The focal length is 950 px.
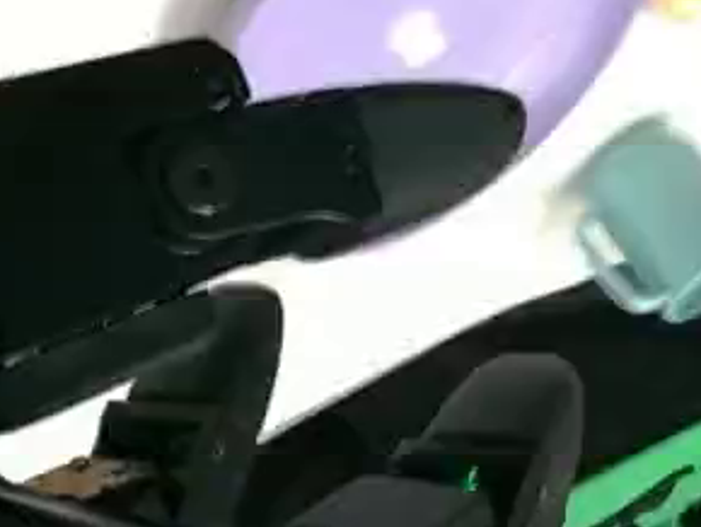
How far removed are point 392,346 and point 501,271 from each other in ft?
0.273

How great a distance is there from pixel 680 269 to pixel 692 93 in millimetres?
111

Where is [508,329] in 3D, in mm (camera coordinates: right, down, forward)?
(176, 75, 1044)

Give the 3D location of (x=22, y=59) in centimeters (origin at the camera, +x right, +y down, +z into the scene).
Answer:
(-9.1, -5.6, 27.9)

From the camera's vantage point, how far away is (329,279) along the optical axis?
1.574ft

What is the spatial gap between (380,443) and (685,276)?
51.1 cm

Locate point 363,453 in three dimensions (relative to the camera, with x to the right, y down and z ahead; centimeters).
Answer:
(1.4, 19.4, 95.3)

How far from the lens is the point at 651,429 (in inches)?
38.99

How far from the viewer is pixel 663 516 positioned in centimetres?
140.1

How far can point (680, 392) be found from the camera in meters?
1.016

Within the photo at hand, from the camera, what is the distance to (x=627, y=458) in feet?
3.180

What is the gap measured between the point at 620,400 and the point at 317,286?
0.627 m

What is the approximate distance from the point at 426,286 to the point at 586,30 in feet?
0.614

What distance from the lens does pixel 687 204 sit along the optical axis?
1.695ft

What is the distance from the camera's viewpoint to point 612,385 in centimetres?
101.3

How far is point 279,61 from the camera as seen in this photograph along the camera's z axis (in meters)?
0.322

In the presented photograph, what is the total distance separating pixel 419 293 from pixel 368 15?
0.234 metres

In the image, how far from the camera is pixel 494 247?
1.835 ft
